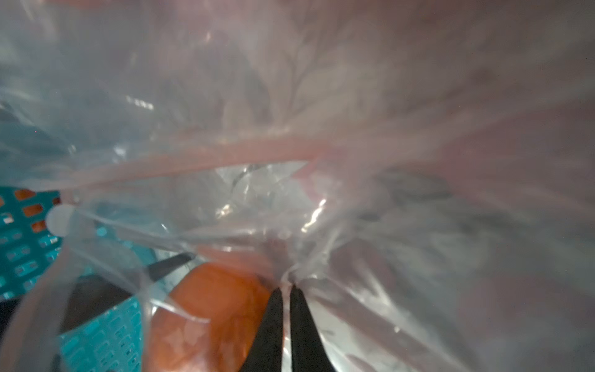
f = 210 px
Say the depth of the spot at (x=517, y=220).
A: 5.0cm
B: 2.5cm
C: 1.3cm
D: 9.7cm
A: 5.0cm
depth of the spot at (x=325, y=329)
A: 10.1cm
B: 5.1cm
A: 10.1cm
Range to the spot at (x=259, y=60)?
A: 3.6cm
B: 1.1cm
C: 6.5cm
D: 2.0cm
C: 6.5cm
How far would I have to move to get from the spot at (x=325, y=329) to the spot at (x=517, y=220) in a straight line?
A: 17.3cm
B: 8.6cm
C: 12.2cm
B: 8.6cm
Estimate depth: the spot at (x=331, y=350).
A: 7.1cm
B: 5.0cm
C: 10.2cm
C: 10.2cm
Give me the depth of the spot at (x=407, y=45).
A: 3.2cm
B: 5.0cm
B: 5.0cm
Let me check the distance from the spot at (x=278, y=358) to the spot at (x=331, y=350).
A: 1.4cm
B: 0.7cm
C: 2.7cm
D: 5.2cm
D: 5.2cm
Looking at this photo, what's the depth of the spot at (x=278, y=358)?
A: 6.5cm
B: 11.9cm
A: 6.5cm
